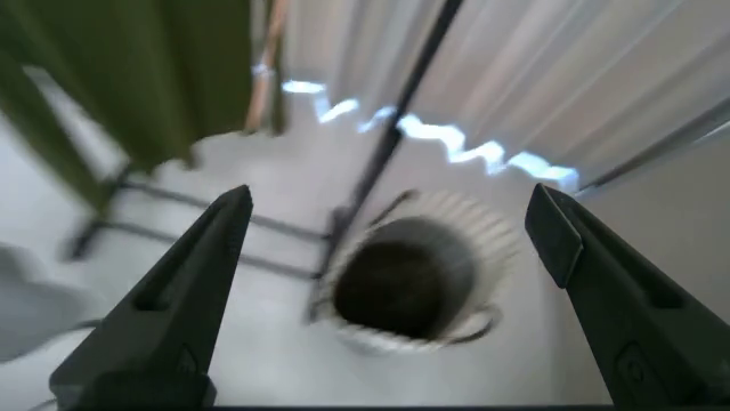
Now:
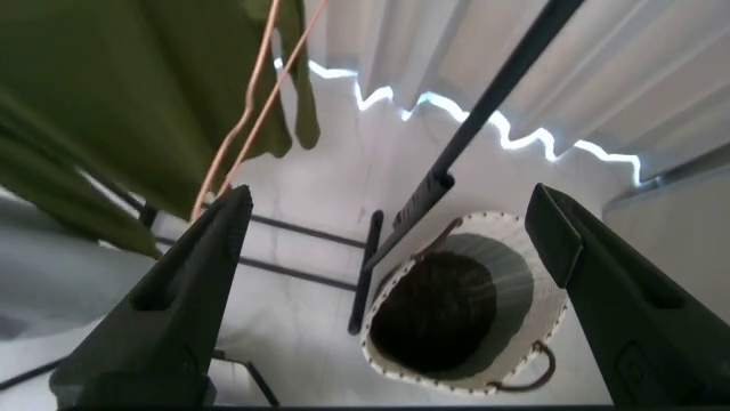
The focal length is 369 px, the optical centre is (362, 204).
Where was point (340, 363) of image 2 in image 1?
[299, 350]
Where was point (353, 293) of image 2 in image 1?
[311, 282]
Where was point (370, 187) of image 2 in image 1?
[331, 186]
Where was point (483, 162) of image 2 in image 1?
[435, 169]
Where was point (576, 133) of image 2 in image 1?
[515, 146]
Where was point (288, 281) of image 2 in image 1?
[249, 270]
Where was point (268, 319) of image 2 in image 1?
[228, 306]
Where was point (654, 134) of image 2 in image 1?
[580, 149]
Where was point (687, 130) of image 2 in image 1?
[605, 145]
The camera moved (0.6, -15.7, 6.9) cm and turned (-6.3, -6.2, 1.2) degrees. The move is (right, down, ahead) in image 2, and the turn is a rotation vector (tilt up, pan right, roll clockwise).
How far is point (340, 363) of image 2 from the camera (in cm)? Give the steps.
Match in image 1: (299, 350)
Lens distortion: small
Corrected for the turn = (299, 350) rotated by (6.3, 6.2, -1.2) degrees = (344, 304)
Disparity in y = 304 − 363 = -59 px
Pixels from centre = 304 − 204 = 100 px
Depth = (focal length × move down − pixels from centre × move ahead) ÷ disparity = (369 × (-15.7) − 100 × 6.9) ÷ (-59) = (-5793.3 − 690) ÷ (-59) = -6483.3 ÷ (-59) = 109.9 cm
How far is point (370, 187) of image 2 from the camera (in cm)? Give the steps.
Match in image 1: (331, 186)
Lens distortion: small
Corrected for the turn = (331, 186) rotated by (6.3, 6.2, -1.2) degrees = (370, 145)
Disparity in y = 145 − 187 = -42 px
Pixels from centre = 145 − 204 = -59 px
Depth = (focal length × move down − pixels from centre × move ahead) ÷ disparity = (369 × (-15.7) − (-59) × 6.9) ÷ (-42) = (-5793.3 − (-407.1)) ÷ (-42) = -5386.2 ÷ (-42) = 128.2 cm
